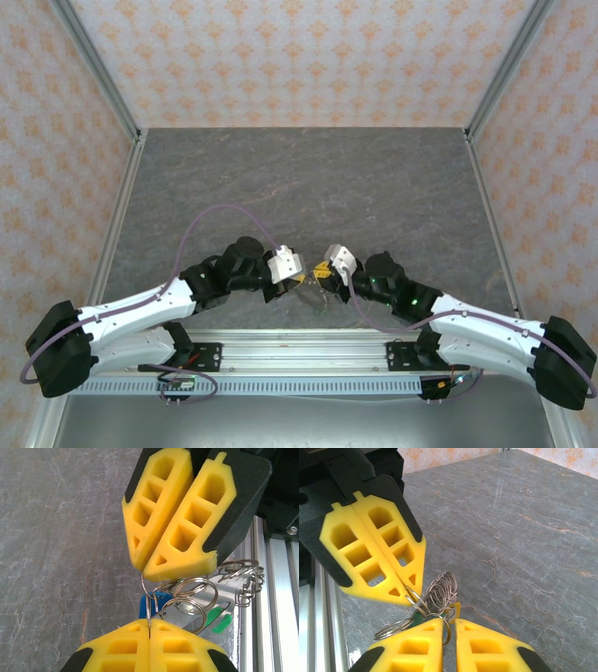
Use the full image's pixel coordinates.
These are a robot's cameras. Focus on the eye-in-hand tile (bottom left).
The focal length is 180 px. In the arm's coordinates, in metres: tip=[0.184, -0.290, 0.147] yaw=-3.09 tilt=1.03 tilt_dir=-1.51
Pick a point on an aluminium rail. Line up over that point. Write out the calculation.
Aluminium rail: at (279, 588)
Spot straight below the gripper: (155, 657)
Error right in the image ~ 0.168 m
Error up in the image ~ 0.078 m
Image right, in the arm's axes = (cos(yaw), sin(yaw)) = (cos(-3.09), sin(-3.09)) = (-0.999, -0.052)
Image up, in the arm's axes = (-sin(yaw), cos(yaw)) = (0.052, -0.999)
Move = error right * image right + error up * image up = 0.168 * (-0.999, -0.052) + 0.078 * (0.052, -0.999) = (-0.164, -0.087) m
Goal = tip + move = (0.184, -0.290) + (-0.164, -0.087) = (0.020, -0.377) m
Distance to move = sqrt((-0.164)**2 + (-0.087)**2) = 0.186 m
Lined up already (within 0.02 m)? 0.186 >= 0.02, so no
